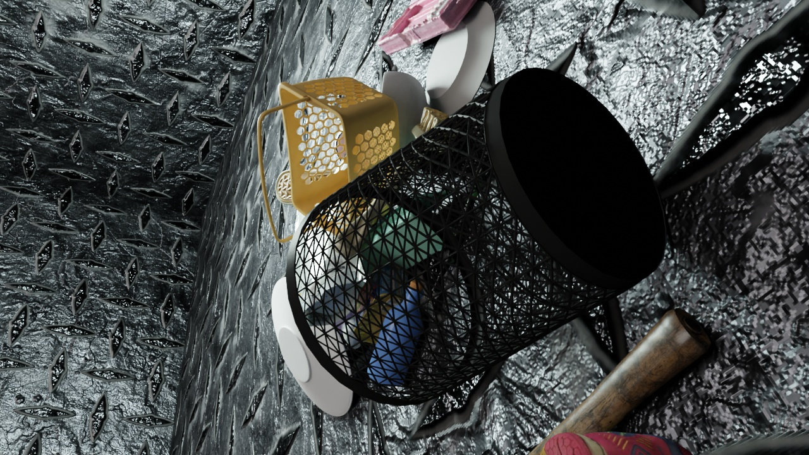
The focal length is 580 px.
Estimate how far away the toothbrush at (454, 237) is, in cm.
67.2
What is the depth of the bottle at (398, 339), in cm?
71.1
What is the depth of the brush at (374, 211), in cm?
66.5
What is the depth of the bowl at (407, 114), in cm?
80.7
